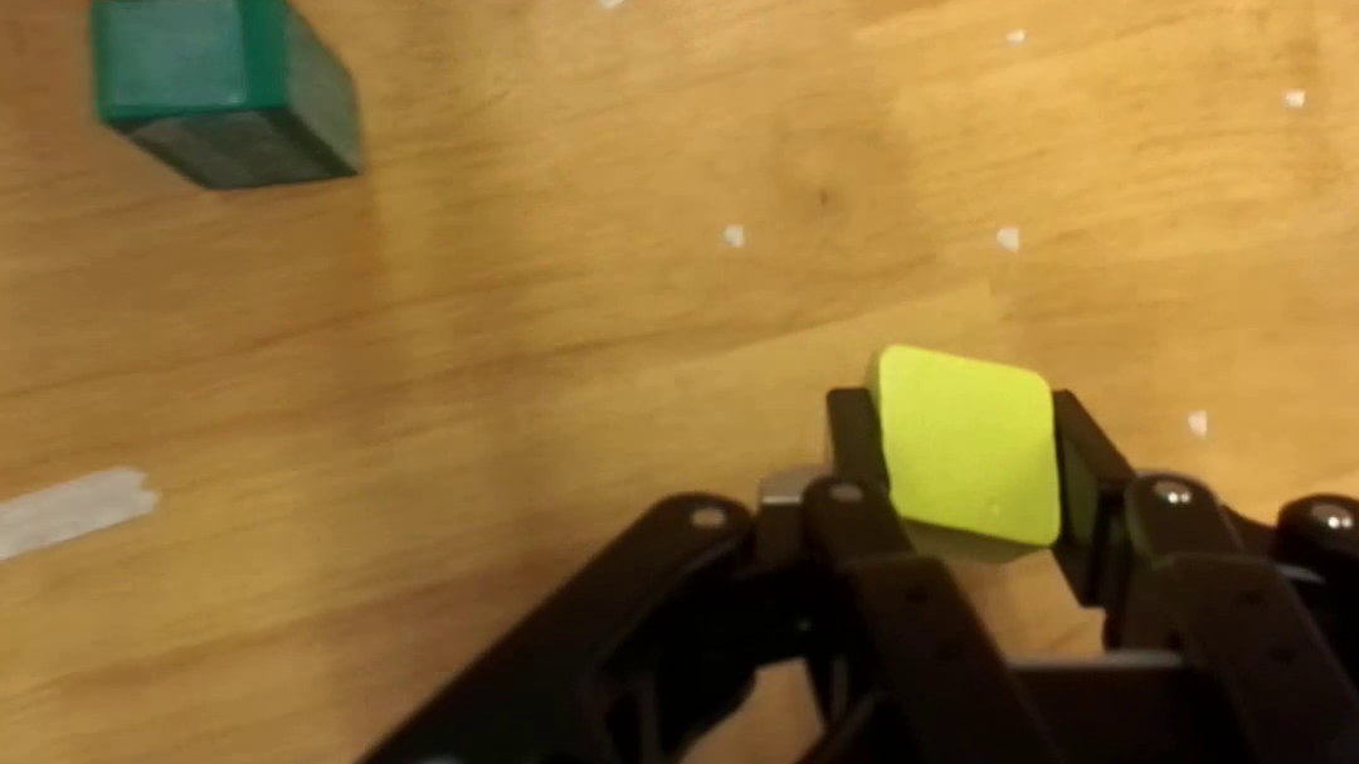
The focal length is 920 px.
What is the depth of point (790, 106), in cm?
25.4
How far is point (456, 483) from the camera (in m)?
0.23
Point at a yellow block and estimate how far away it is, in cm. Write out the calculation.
Position in the image: (965, 409)
Edge pixels: (881, 429), (1056, 464)
Span in pixels = sqrt((1056 - 881)**2 + (464 - 429)**2) = 178 px
True span ~ 3.1 cm
Distance = focal length * true span / span in pixels = 920 * 3.1 / 178 = 16.0 cm
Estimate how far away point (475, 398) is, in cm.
23.1
